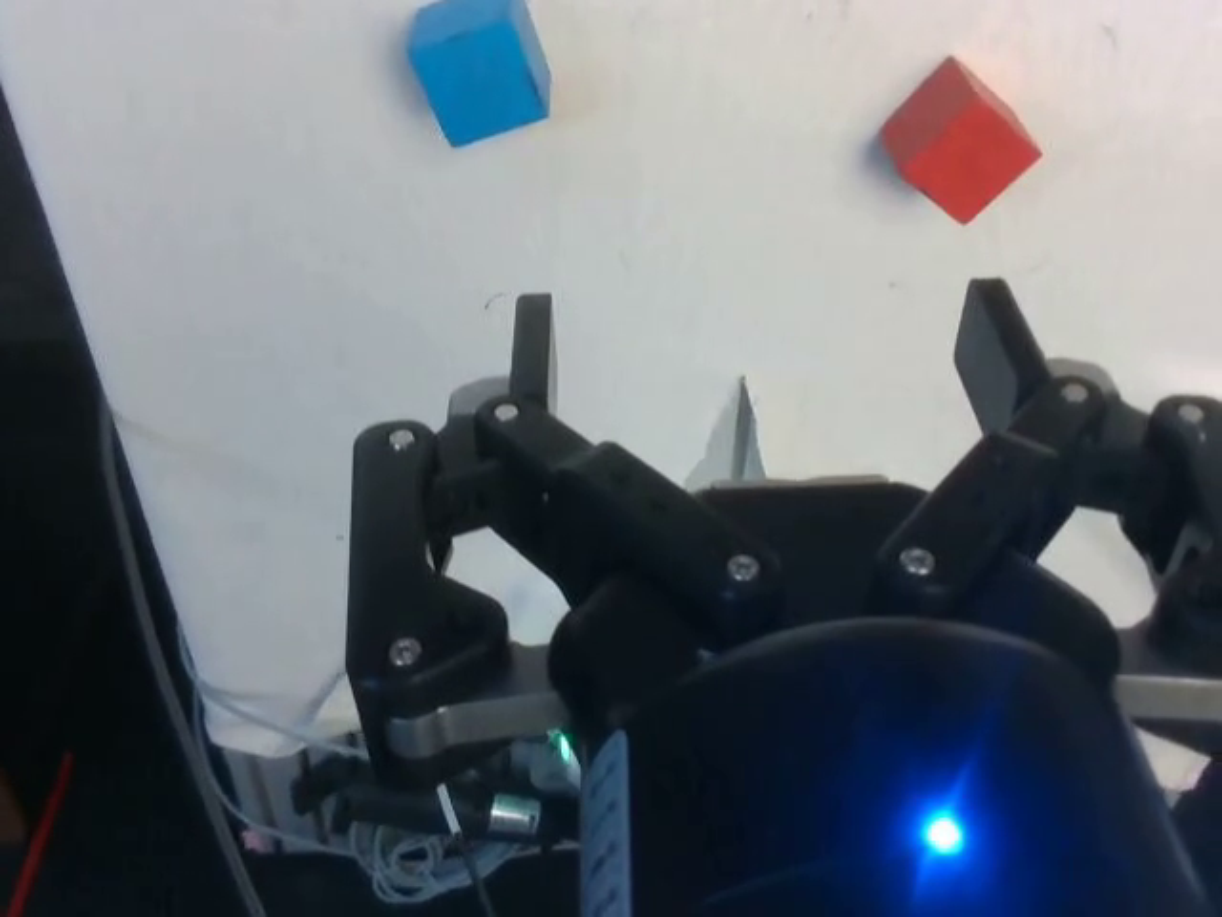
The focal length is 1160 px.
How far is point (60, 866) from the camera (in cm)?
102.0
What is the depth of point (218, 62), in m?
0.564
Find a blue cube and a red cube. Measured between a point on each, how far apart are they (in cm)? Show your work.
Blue cube: at (482, 69), depth ~ 51.5 cm
Red cube: at (959, 138), depth ~ 54.7 cm
Offset in the image plane ~ 22.1 cm
Depth offset = 54.7 - 51.5 = 3.2 cm
Straight-line distance = sqrt(offset in the image plane**2 + depth offset**2) = sqrt(22.1**2 + 3.2**2) = 22.3 cm
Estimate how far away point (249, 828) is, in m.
0.998
